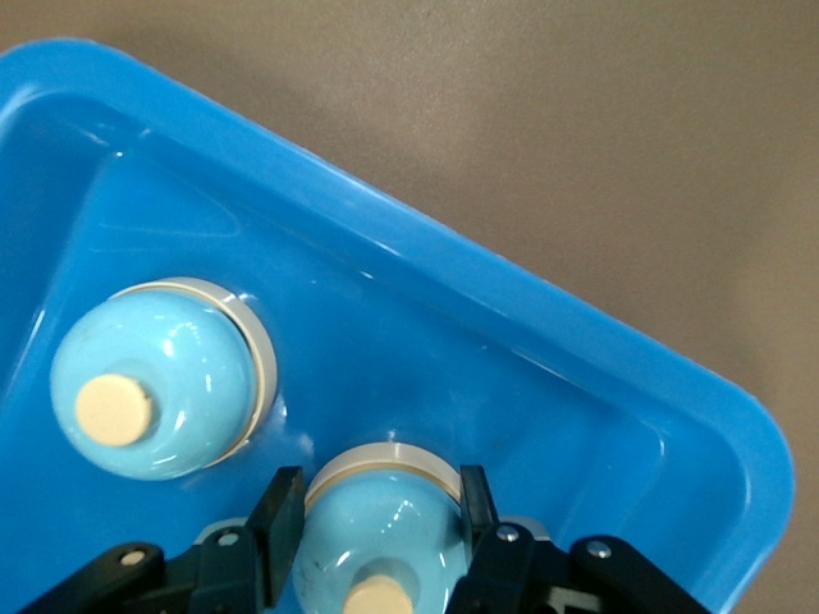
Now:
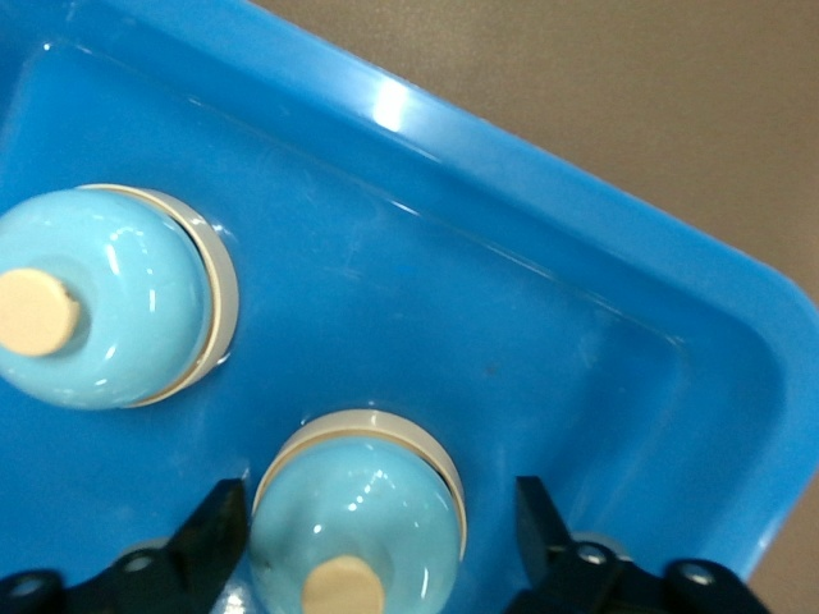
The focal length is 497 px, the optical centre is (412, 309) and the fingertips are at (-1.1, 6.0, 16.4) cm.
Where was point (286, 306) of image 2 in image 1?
[320, 372]
